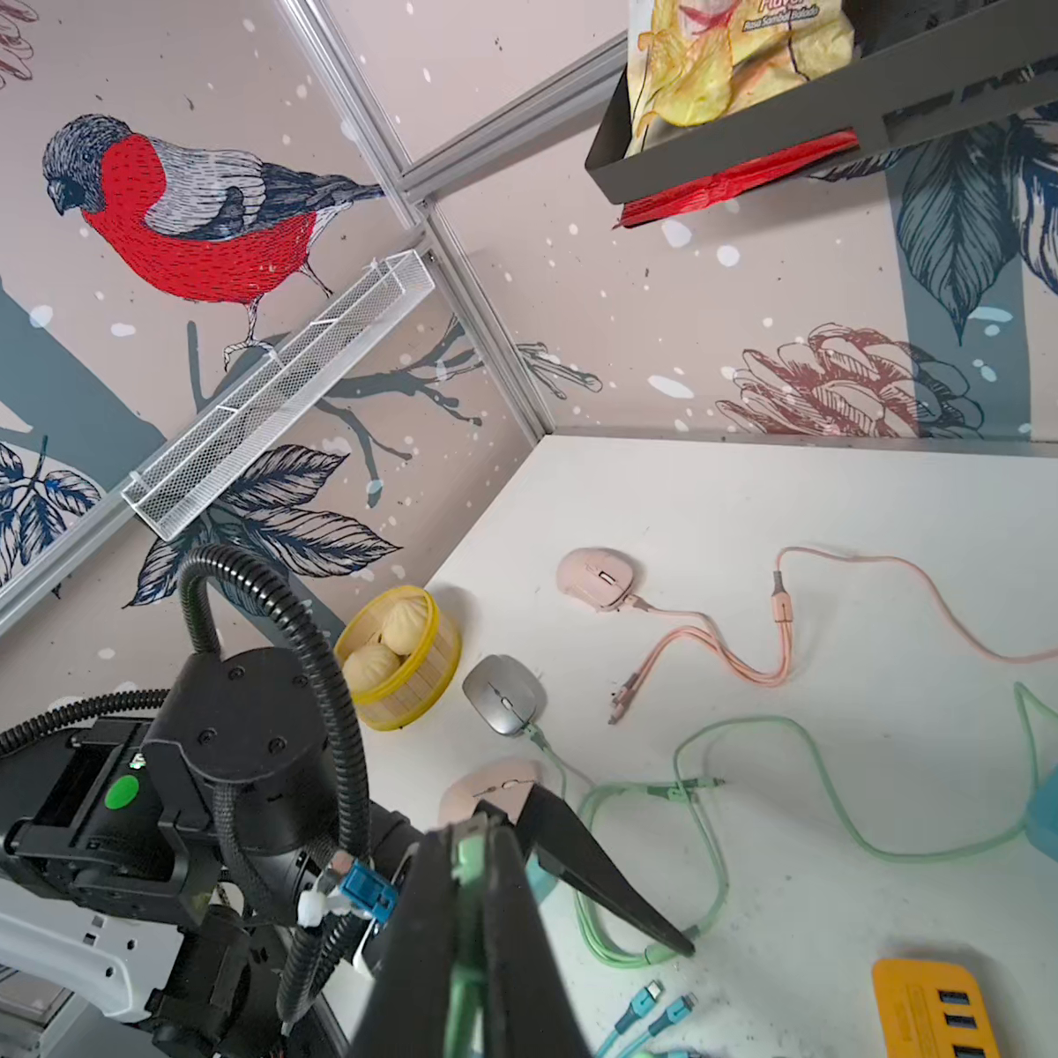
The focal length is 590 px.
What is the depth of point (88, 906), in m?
0.273
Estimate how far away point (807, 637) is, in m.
0.521
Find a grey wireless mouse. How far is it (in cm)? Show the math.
Location: (502, 696)
Opposite edges: (476, 665), (533, 722)
Apparent span = sqrt((533 - 476)^2 + (722 - 665)^2) = 81 px
Real span: about 9.0 cm
Distance = focal length * real span / apparent span = 590 * 9.0 / 81 = 65.6 cm
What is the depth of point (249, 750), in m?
0.221
